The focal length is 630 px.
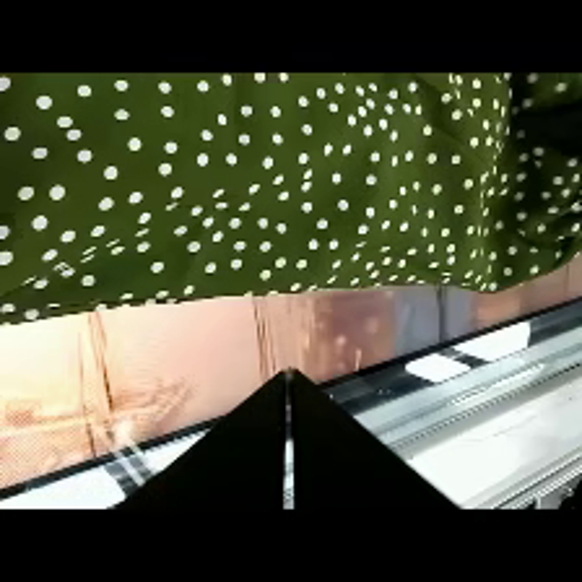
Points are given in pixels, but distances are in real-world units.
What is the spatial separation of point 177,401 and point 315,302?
9.5cm

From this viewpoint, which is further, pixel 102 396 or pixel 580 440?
pixel 580 440

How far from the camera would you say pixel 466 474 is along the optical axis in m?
0.476

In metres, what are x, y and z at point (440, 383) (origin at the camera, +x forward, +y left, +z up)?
(0.436, -0.118, -0.058)

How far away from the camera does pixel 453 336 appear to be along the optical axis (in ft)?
1.418

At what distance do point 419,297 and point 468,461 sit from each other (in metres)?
0.153

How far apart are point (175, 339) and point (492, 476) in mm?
314

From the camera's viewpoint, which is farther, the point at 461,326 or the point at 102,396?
the point at 461,326

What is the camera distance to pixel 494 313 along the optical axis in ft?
1.483

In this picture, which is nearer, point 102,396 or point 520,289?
point 102,396

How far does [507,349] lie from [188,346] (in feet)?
0.887

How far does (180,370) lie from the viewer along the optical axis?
316 millimetres

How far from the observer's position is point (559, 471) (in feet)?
1.806

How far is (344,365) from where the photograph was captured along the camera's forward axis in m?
0.379

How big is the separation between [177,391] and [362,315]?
0.409 ft

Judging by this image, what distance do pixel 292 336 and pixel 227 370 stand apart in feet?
0.143

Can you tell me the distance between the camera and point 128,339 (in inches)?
11.66

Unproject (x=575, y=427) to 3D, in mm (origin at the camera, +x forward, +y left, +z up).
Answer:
(551, -268, -112)

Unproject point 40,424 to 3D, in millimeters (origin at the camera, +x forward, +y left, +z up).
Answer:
(282, 104, -56)

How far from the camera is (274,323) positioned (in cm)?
34.2

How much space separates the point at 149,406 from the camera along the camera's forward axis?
0.311 meters
